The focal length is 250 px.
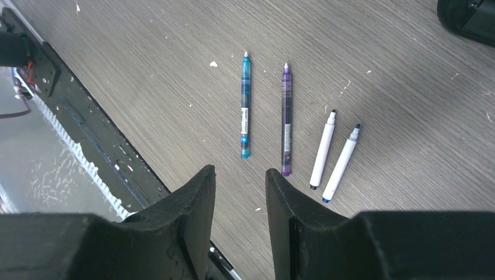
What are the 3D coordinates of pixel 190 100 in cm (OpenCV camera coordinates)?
(-7.0, -5.6, 33.0)

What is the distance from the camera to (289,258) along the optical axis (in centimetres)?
6.8

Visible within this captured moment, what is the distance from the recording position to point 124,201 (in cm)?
42.8

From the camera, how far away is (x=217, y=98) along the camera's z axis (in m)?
0.311

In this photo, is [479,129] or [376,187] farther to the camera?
[376,187]

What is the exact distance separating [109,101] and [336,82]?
1.145ft

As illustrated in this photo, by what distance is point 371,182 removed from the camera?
24.6 centimetres

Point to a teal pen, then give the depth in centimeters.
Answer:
(245, 110), 28.6 centimeters

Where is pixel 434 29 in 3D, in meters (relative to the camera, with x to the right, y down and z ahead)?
(0.154, -0.093, 0.202)

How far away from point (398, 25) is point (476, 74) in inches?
2.78

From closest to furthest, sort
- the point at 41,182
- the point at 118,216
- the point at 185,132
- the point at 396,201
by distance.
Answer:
the point at 396,201 < the point at 185,132 < the point at 118,216 < the point at 41,182

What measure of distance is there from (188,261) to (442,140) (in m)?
0.233

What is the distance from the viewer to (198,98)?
324 mm

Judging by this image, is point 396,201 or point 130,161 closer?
point 396,201

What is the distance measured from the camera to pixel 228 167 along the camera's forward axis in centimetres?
32.1

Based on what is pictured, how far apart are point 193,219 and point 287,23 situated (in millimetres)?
234

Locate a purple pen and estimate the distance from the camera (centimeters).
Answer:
(287, 119), 26.7 centimeters

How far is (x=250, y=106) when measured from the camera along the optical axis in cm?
29.1

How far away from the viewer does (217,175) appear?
1.090 feet
